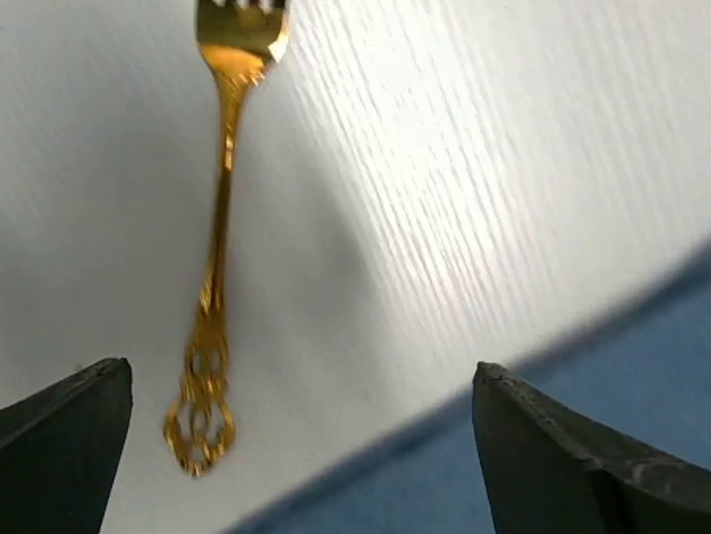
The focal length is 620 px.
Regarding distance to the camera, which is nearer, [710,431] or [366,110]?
[366,110]

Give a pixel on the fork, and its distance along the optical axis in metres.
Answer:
(219, 205), 0.201 metres

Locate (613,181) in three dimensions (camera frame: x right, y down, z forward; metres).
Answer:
(0.088, -0.029, 0.218)

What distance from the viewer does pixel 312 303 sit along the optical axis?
0.215 meters

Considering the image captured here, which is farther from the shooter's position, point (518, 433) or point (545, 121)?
point (545, 121)

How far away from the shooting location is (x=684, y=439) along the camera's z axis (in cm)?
24.7

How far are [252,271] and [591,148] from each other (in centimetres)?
12.1

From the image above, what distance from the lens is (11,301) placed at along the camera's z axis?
0.200m

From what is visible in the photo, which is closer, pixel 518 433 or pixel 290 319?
pixel 518 433

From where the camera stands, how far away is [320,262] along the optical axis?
21.1 cm

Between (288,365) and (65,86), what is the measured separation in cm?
11.5

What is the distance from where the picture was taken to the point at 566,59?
0.205 m

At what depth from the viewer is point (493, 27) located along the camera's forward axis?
20.0cm

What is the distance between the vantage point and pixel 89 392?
0.121 m

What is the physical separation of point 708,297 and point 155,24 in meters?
0.211

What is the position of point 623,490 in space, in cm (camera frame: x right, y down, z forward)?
(3.3, 2.7, 7.6)

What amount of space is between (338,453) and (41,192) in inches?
5.43

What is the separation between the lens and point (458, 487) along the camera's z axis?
0.240 m
